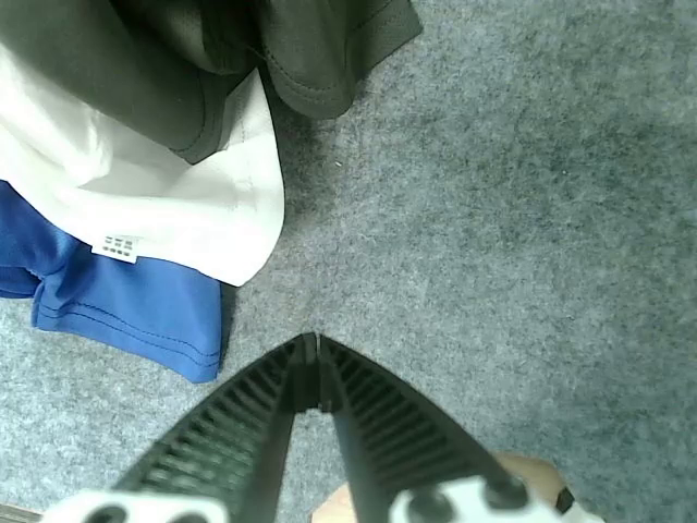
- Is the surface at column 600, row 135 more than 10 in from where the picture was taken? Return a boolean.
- false
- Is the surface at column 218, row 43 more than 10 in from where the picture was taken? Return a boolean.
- false
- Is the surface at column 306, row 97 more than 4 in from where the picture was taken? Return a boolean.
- true
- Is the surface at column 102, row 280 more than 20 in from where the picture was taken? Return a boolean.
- false
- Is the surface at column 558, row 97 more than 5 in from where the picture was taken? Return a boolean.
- true
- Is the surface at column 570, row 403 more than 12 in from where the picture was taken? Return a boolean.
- false
